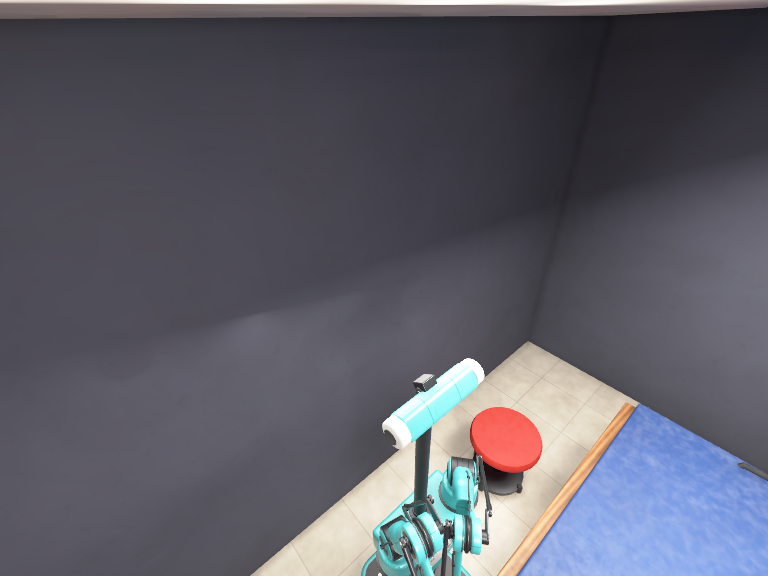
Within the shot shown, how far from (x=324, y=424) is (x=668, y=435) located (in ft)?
6.236

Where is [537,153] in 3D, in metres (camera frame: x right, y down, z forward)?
(0.991, -0.868, 2.401)

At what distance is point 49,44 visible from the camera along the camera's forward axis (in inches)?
32.37

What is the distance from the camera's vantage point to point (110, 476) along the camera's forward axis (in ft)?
4.436

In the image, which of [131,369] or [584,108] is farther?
[584,108]

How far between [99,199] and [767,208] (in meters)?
3.141

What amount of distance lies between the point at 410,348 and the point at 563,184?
175.3 cm

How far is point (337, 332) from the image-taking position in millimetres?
1842

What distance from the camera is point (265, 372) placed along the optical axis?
1638 mm

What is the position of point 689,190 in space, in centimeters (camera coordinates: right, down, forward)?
(192.1, -61.3, 233.9)

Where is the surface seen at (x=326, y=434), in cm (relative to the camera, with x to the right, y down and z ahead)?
(-33.1, 84.3, 214.2)

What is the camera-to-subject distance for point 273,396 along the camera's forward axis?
1732 millimetres

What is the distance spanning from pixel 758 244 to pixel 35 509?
3627 mm

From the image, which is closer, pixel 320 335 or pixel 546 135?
pixel 320 335

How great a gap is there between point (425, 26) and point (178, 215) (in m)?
1.162

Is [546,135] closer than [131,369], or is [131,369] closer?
[131,369]

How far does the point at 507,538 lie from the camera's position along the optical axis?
7.700 feet

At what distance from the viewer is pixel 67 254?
0.999m

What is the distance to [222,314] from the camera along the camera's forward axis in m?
1.380

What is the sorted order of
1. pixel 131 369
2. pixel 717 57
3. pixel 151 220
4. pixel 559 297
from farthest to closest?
pixel 559 297 > pixel 717 57 > pixel 131 369 > pixel 151 220

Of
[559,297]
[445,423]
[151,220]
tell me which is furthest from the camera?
[559,297]

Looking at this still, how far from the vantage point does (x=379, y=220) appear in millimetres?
1714

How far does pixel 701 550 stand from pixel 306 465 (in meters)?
1.891
